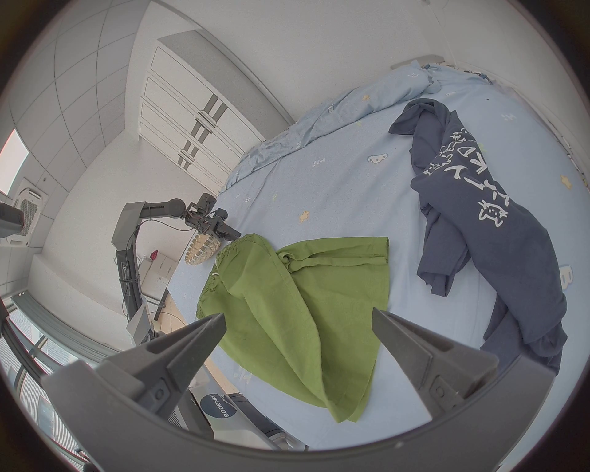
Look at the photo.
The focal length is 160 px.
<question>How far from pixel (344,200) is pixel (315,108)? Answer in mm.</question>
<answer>Roughly 738 millimeters</answer>
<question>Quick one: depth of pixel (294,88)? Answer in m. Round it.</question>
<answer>Roughly 1.22 meters</answer>
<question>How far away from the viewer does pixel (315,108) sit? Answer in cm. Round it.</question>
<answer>Roughly 73 centimeters</answer>
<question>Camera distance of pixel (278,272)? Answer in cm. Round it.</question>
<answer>Roughly 30 centimeters</answer>
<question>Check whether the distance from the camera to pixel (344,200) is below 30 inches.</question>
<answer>Yes</answer>
